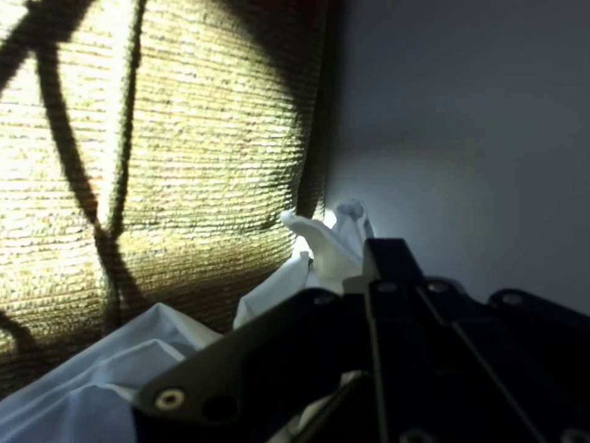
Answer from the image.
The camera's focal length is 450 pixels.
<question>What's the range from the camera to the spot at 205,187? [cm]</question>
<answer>19.5 cm</answer>
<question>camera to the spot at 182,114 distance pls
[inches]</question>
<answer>6.9 in</answer>
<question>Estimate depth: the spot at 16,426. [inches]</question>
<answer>6.7 in</answer>
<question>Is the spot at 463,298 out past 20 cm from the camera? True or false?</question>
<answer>false</answer>
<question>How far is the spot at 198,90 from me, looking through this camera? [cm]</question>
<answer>17.6 cm</answer>
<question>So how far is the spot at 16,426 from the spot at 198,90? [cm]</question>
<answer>14.4 cm</answer>
